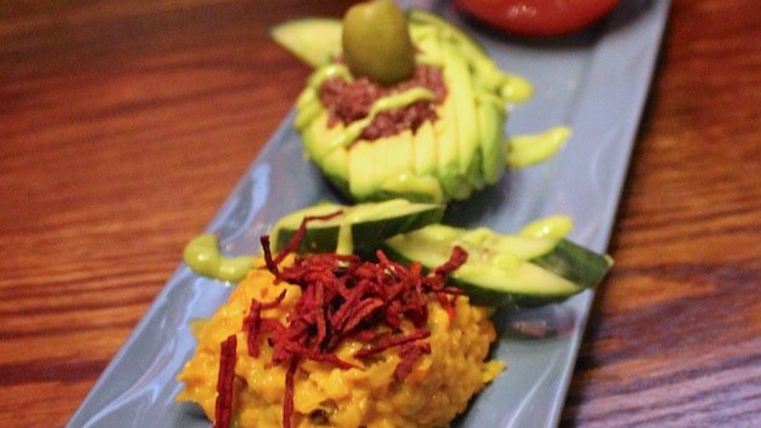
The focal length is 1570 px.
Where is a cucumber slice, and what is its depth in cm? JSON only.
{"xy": [503, 265], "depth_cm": 45.5}
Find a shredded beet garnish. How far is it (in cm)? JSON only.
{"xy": [338, 317], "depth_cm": 41.9}
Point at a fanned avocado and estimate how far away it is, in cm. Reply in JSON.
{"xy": [434, 109], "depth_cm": 52.0}
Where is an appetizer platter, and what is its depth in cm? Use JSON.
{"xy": [410, 227], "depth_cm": 45.5}
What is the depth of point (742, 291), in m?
0.50
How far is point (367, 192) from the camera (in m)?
0.50
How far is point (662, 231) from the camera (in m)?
0.52
